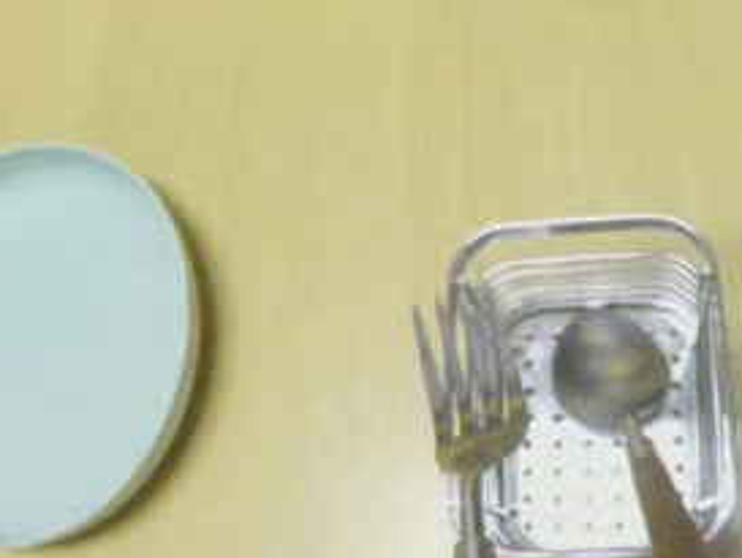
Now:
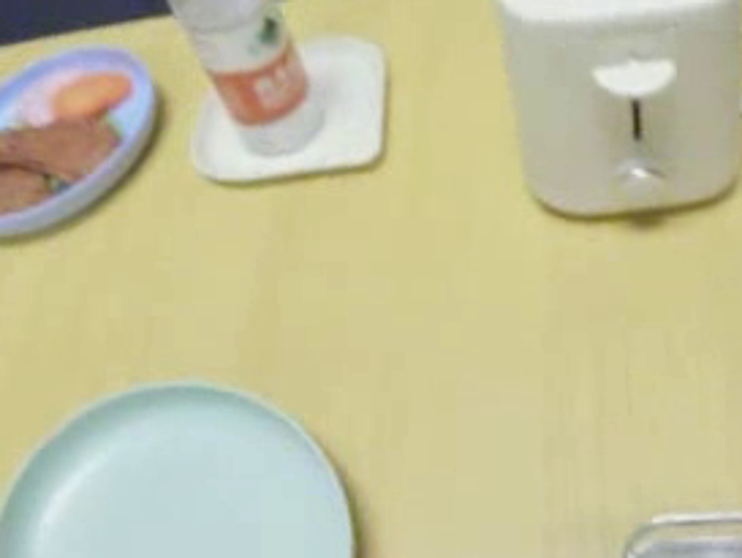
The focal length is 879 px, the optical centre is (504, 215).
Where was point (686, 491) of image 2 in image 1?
[567, 203]
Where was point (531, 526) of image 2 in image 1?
[393, 261]
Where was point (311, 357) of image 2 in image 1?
[160, 104]
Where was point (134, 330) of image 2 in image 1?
out of view
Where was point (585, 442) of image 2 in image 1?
[452, 162]
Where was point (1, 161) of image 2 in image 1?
out of view
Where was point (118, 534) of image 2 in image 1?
out of view
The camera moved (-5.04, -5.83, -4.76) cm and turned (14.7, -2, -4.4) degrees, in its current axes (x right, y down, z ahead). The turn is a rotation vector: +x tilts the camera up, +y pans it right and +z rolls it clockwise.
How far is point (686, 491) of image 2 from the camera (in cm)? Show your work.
Same point in image 1: (567, 203)
Lens distortion: too large to triangulate
Depth ≈ 38.7 cm
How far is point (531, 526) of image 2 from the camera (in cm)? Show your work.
Same point in image 1: (393, 261)
Lens distortion: too large to triangulate
Depth ≈ 38.6 cm
